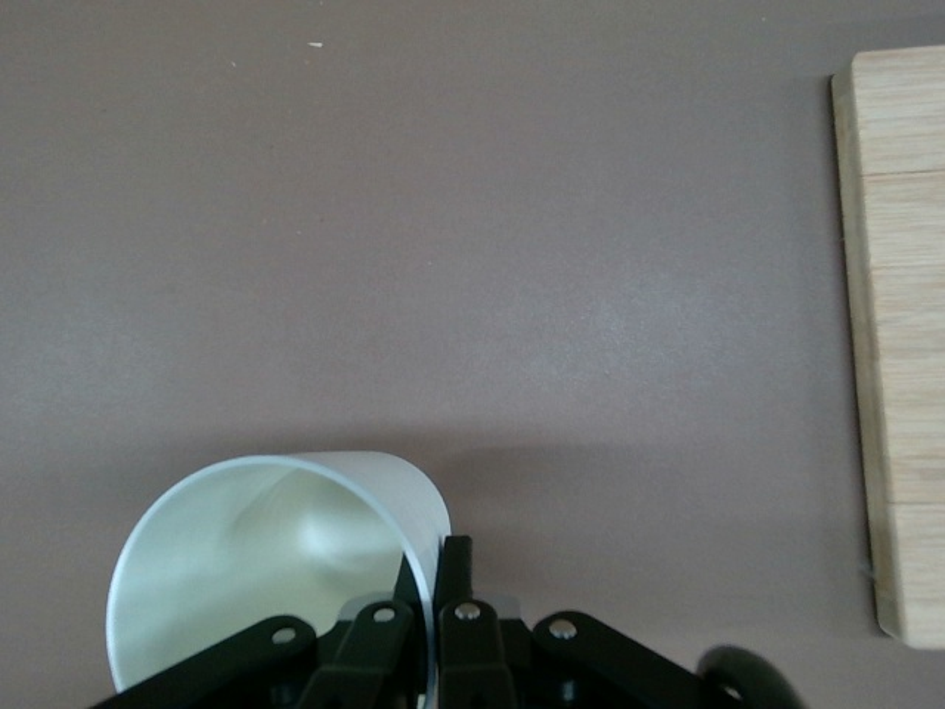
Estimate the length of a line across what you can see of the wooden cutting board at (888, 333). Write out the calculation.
Real span ≈ 23.5 cm
Endpoints: (888, 50), (888, 634)
Apparent span = 634 − 50 = 584 px
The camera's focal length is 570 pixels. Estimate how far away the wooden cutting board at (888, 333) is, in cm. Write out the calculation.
Distance = focal length × real span / apparent span = 570 × 23.5 / 584 = 22.9 cm
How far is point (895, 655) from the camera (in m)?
0.231
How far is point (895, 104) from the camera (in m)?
0.230
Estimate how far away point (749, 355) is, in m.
0.242
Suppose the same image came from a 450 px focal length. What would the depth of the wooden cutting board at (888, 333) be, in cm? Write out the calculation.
Distance = focal length × real span / apparent span = 450 × 23.5 / 584 = 18.1 cm
